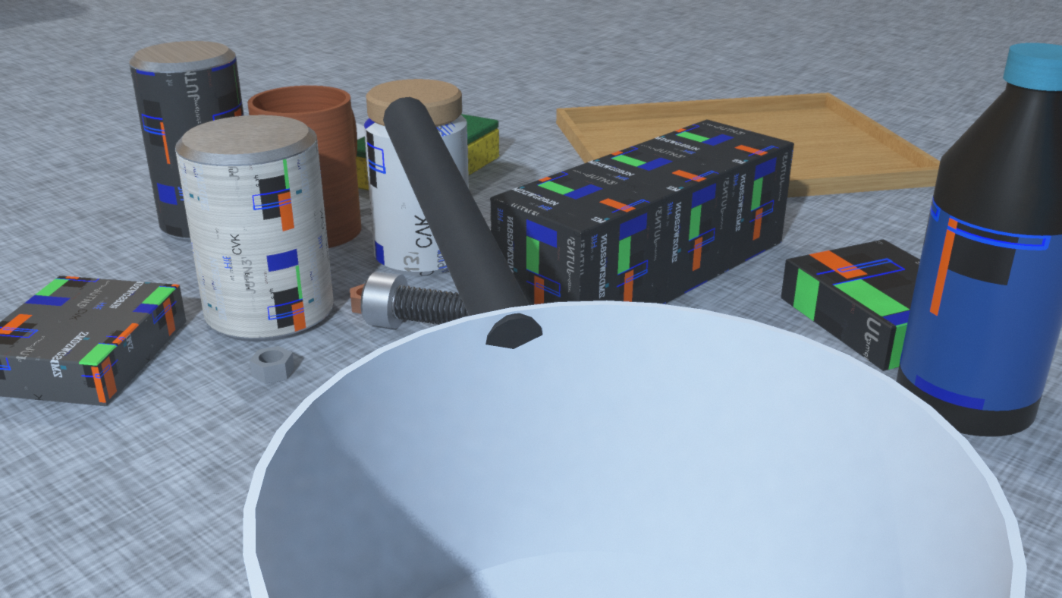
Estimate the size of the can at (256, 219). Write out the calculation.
Actual size ≈ 12.5 cm
Edges: (242, 116), (274, 340)
Size in pixels = √((274 − 242)² + (340 − 116)²) = 226 px
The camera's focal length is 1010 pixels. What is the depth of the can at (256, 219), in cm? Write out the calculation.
Distance = focal length × actual size / size in pixels = 1010 × 12.5 / 226 = 55.9 cm
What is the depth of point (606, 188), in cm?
57.6
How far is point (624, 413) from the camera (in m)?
0.38
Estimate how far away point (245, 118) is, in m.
0.57
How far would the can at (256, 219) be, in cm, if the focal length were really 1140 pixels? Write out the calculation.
Distance = focal length × actual size / size in pixels = 1140 × 12.5 / 226 = 63.1 cm
